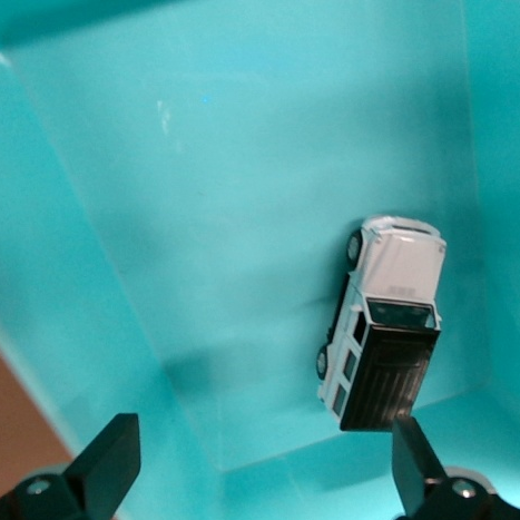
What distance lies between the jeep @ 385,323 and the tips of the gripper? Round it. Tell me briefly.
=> It's 10 cm.
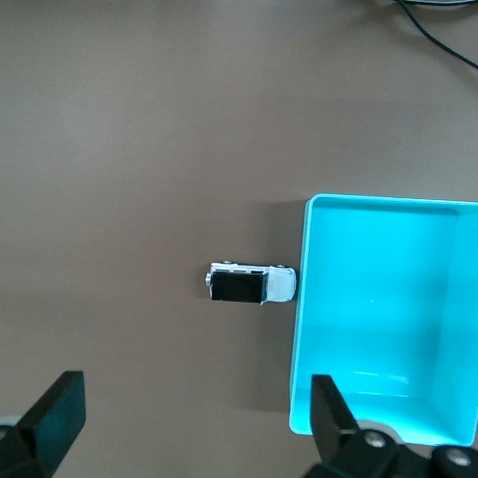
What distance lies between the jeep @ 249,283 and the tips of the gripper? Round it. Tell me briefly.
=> It's 38 cm.
